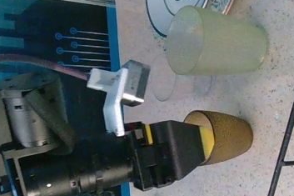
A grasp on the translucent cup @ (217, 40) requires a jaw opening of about 7.2 centimeters.
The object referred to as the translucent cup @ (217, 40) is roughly 13.2 centimeters long.
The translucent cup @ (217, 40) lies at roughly 36.4 centimeters from the camera.
